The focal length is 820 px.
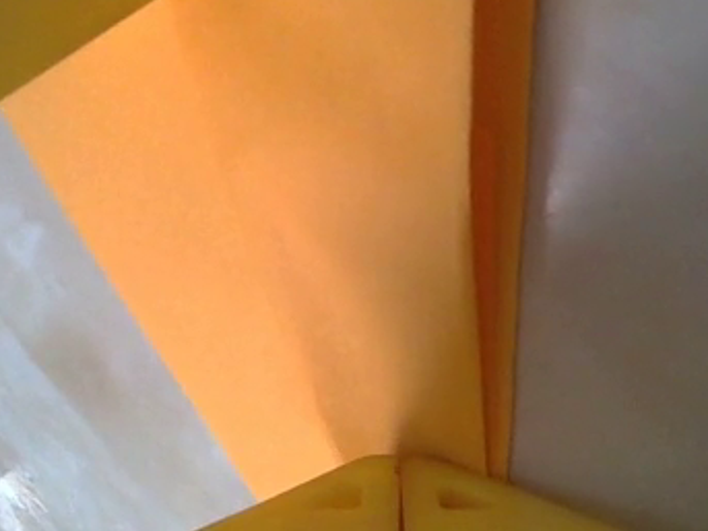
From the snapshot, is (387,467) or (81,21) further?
(387,467)

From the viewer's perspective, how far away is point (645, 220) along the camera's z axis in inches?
2.49

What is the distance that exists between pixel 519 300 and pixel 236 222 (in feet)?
0.12

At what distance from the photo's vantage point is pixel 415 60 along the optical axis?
0.07 metres

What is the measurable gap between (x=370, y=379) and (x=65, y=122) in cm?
5.6

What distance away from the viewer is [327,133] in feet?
0.26

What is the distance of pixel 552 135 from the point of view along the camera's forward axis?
0.07 metres

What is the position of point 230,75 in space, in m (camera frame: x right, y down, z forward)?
(-0.013, -0.020, 0.085)

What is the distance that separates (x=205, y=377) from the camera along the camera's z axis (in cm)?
11.4

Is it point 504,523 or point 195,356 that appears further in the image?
point 195,356

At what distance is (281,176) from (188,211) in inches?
0.75

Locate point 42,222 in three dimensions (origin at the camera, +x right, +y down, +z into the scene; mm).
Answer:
(-48, -7, 128)

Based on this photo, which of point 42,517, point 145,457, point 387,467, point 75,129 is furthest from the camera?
point 42,517

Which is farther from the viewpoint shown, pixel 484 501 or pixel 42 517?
pixel 42 517

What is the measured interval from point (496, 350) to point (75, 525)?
0.416 feet

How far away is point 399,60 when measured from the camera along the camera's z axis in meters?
0.07

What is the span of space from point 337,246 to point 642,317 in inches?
1.25

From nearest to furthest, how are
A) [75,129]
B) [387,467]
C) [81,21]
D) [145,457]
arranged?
[81,21]
[387,467]
[75,129]
[145,457]

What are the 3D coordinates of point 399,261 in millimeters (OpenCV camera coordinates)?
(5, -1, 80)

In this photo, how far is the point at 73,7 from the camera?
0.06 metres

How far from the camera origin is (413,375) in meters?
0.09

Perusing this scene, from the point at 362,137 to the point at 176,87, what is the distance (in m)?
0.03

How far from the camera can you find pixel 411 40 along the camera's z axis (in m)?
0.07
